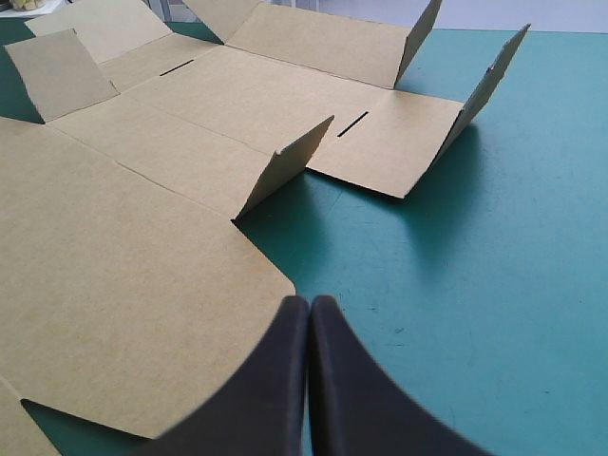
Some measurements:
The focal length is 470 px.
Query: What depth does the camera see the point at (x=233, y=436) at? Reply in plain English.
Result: The distance from the camera to the point at (x=233, y=436) is 6.3 cm.
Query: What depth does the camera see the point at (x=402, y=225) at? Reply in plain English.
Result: The distance from the camera to the point at (x=402, y=225) is 38.2 cm.
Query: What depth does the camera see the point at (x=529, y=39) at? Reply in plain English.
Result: The distance from the camera to the point at (x=529, y=39) is 65.6 cm.
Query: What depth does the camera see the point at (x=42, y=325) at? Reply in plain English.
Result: The distance from the camera to the point at (x=42, y=325) is 31.5 cm.
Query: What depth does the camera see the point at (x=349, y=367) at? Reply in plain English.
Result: The distance from the camera to the point at (x=349, y=367) is 8.5 cm.
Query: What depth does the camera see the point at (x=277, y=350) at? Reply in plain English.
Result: The distance from the camera to the point at (x=277, y=350) is 9.1 cm.
